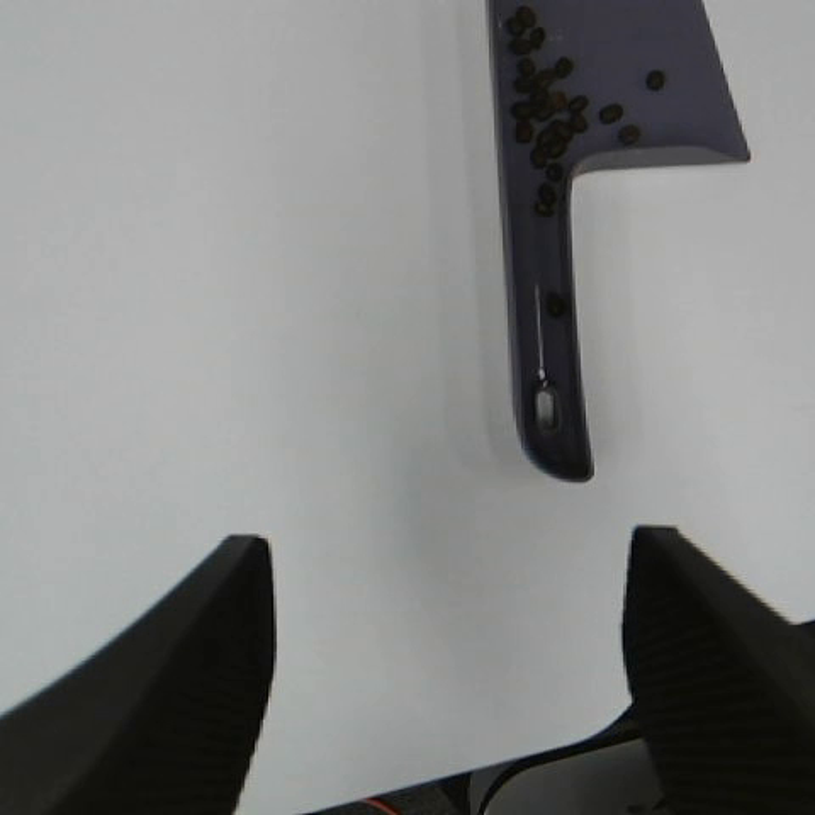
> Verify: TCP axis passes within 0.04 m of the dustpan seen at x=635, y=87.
No.
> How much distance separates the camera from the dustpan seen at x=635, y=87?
~0.39 m.
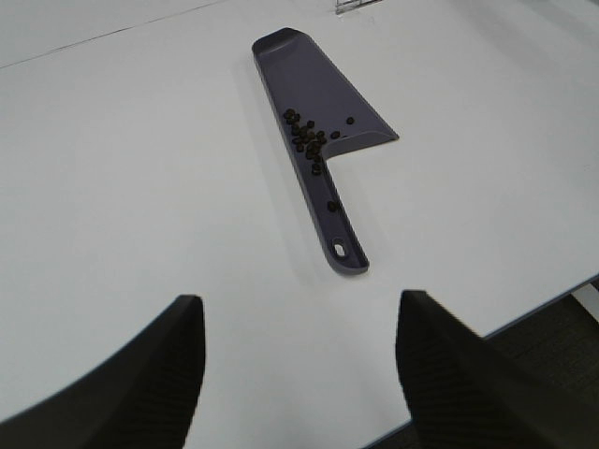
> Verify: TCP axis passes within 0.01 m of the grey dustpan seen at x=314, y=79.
No.
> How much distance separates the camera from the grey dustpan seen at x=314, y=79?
~0.53 m.
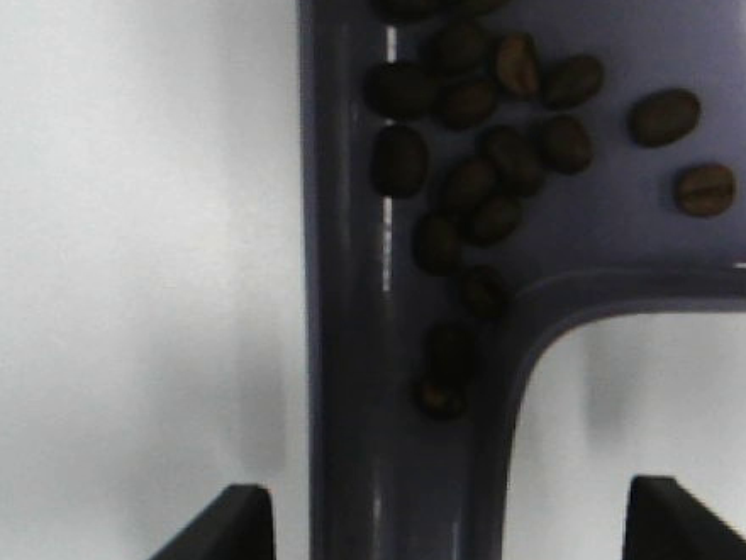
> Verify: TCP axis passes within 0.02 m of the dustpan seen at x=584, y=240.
No.
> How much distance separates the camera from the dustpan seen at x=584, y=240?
~0.14 m.
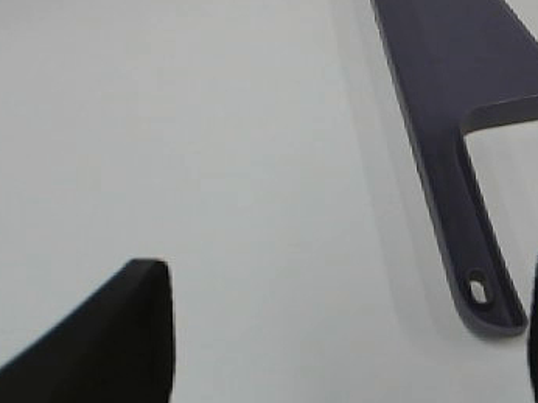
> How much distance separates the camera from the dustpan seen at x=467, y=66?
~0.50 m.
